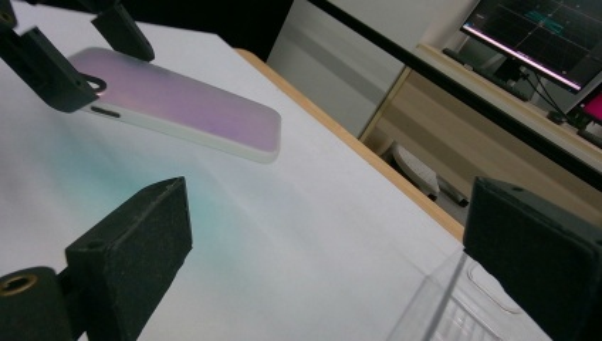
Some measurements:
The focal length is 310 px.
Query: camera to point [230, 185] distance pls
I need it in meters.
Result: About 0.297 meters.
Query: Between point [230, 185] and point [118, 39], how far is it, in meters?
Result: About 0.149 meters.
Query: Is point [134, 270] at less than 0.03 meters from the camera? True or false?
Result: False.
